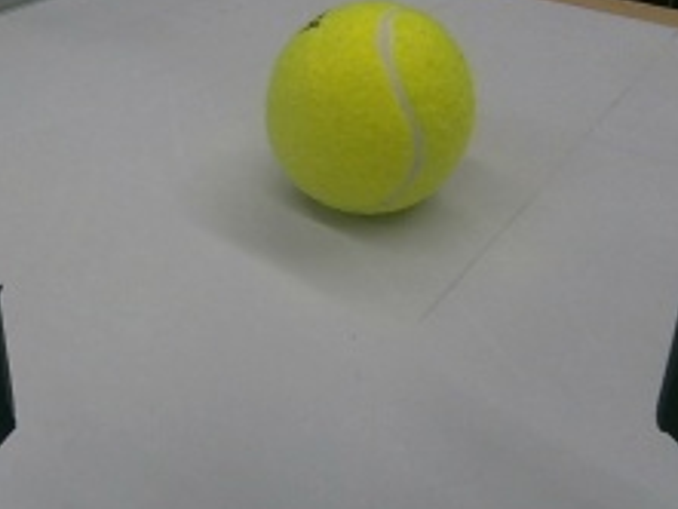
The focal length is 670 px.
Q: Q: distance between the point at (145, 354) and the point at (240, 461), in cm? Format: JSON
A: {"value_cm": 4.3}
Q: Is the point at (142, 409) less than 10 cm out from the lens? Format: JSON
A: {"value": false}
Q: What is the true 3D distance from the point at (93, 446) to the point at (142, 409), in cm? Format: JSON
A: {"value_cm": 1.5}
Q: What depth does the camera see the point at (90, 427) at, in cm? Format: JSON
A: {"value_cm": 15.5}
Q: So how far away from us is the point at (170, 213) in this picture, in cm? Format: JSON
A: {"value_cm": 22.6}
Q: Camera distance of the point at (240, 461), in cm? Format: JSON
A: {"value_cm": 15.1}
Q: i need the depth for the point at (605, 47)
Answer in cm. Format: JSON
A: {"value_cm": 35.8}
